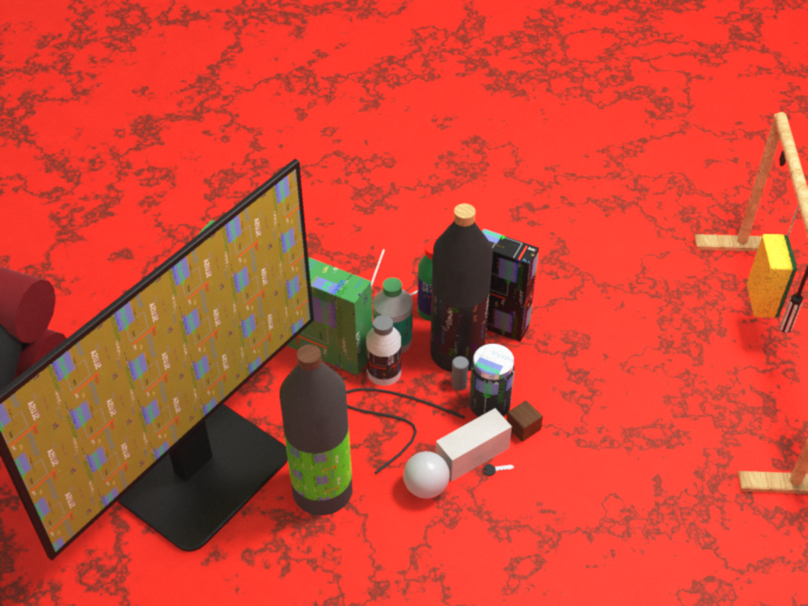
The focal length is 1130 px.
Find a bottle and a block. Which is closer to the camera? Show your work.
Bottle: pixel (316, 434), depth: about 147.5 cm
Block: pixel (474, 443), depth: about 163.8 cm
Compare the depths: 147.5 < 163.8
Closer: bottle
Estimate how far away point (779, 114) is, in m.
1.77
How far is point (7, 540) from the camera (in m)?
1.60
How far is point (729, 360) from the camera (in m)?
1.81
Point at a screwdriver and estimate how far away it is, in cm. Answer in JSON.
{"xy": [793, 307], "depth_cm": 166.2}
